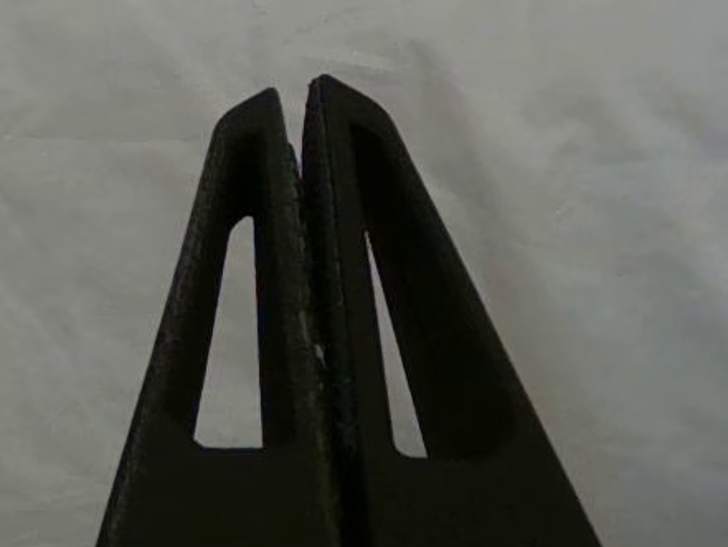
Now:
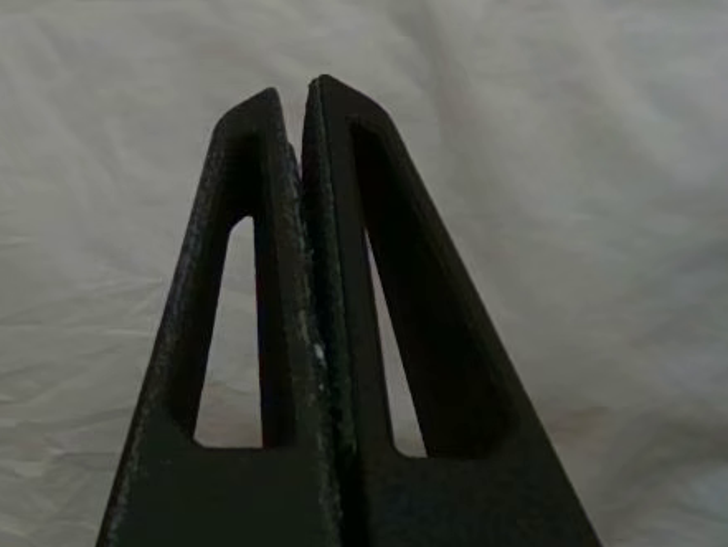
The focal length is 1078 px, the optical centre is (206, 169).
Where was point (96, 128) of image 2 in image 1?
[53, 298]
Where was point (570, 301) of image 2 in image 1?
[657, 528]
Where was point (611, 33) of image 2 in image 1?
[713, 192]
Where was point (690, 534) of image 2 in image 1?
out of view
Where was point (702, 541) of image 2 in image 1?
out of view
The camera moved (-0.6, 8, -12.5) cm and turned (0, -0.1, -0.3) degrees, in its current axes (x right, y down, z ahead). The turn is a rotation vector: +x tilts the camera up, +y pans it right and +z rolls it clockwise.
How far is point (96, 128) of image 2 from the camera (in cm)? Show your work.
In image 1: (53, 298)
Lens distortion: small
Corrected for the turn = (53, 298) rotated by (0, 0.1, 0.3) degrees = (54, 297)
Parallax in y = 297 - 128 = 169 px
Pixels from centre = 297 - 169 = 128 px
Depth = (focal length · move down - pixels from centre · move ahead) / parallax = (1078 · 8 - 128 · (-12.5)) / 169 = (8624 - (-1600)) / 169 = 10224 / 169 = 60.5 cm
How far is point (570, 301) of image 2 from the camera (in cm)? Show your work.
In image 1: (657, 528)
Lens distortion: small
Corrected for the turn = (657, 528) rotated by (0, 0.1, 0.3) degrees = (657, 531)
Parallax in y = 531 - 301 = 230 px
Pixels from centre = 531 - 169 = 362 px
Depth = (focal length · move down - pixels from centre · move ahead) / parallax = (1078 · 8 - 362 · (-12.5)) / 230 = (8624 - (-4525)) / 230 = 13149 / 230 = 57.2 cm
